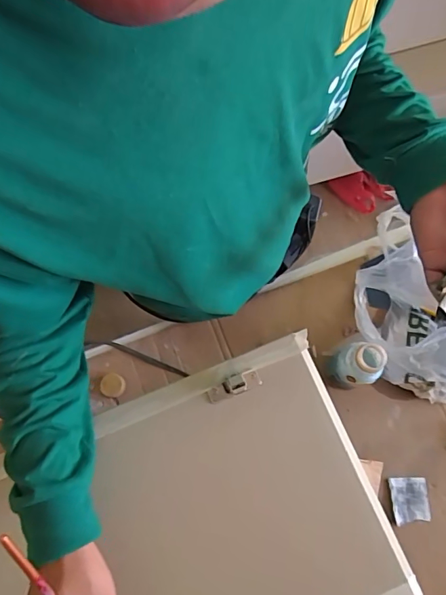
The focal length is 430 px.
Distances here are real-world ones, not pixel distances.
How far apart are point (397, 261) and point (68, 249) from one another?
0.585m

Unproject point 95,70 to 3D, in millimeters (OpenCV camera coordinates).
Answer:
(-63, -111, 210)

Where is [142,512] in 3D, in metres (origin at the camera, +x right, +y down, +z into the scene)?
(-0.089, 0.236, 0.472)

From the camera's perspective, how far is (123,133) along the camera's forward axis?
0.241 m

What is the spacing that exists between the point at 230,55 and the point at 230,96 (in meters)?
0.026

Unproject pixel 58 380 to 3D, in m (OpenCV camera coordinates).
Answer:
(-0.164, 0.083, 0.428)

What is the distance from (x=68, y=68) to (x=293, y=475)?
1.441ft

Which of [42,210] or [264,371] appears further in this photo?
[264,371]

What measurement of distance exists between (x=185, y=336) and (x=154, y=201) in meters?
0.479

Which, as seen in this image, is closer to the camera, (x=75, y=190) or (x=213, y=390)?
(x=75, y=190)

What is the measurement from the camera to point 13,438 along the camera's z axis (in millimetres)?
393

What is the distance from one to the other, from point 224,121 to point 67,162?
0.104 m

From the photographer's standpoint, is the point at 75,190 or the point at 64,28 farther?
the point at 75,190

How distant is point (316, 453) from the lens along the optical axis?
0.483m

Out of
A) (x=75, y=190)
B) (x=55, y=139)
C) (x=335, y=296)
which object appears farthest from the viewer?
(x=335, y=296)

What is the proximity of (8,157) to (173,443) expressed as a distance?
0.380 metres

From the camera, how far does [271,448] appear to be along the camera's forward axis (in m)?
0.495

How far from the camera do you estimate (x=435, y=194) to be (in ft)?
1.389

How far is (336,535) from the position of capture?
448 mm

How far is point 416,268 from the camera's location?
27.24 inches

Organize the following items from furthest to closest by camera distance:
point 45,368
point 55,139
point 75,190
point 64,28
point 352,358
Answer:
1. point 352,358
2. point 45,368
3. point 75,190
4. point 55,139
5. point 64,28

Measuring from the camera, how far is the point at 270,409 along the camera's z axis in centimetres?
51.0

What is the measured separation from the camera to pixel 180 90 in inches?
9.43
